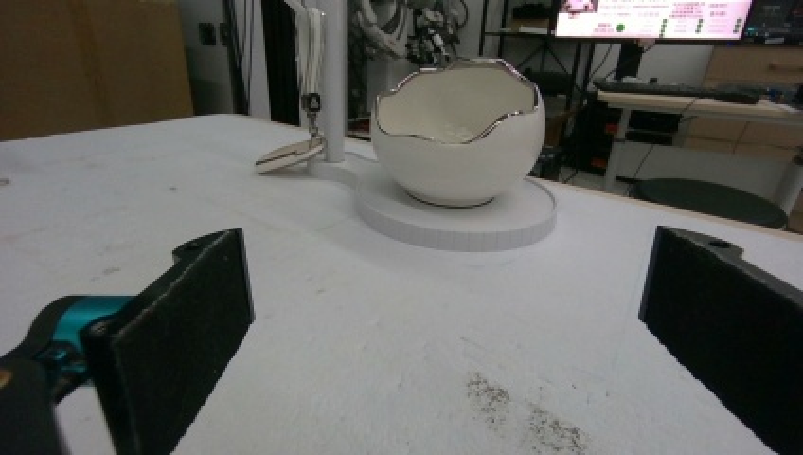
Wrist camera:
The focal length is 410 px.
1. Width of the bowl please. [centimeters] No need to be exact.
12
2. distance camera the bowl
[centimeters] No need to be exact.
27
